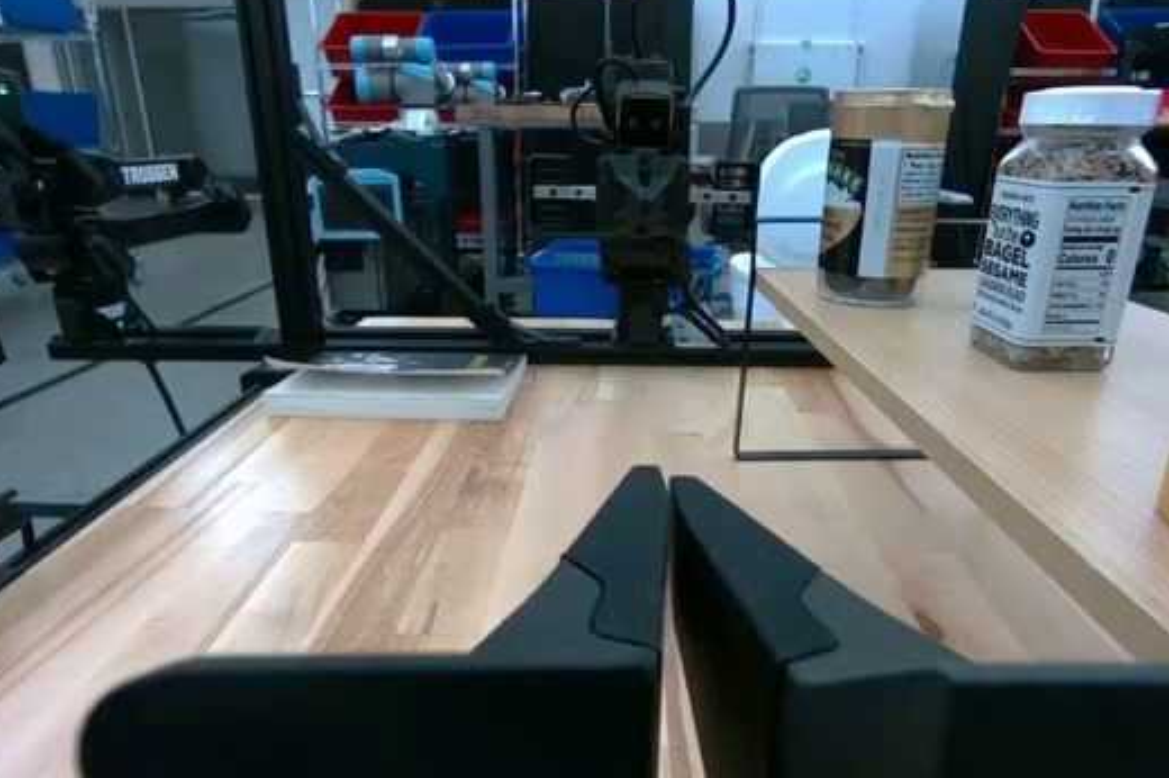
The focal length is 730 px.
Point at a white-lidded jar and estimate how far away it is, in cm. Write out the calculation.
Pixel: (1073, 194)
Opposite edges: (1038, 367), (1094, 87)
Size in pixels = √((1094 - 1038)² + (367 - 87)²) = 286 px
True size ≈ 10.5 cm
Distance from the camera = focal length · true size / size in pixels = 730 · 10.5 / 286 = 26.8 cm
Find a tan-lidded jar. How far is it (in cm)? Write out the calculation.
Pixel: (889, 122)
Opposite edges: (875, 305), (894, 88)
Size in pixels = √((894 - 875)² + (305 - 88)²) = 218 px
True size ≈ 11.0 cm
Distance from the camera = focal length · true size / size in pixels = 730 · 11.0 / 218 = 36.8 cm
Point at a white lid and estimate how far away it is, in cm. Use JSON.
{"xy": [1122, 106], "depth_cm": 25.8}
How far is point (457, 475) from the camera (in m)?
0.527
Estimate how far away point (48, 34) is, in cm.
363.2
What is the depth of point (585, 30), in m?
4.096
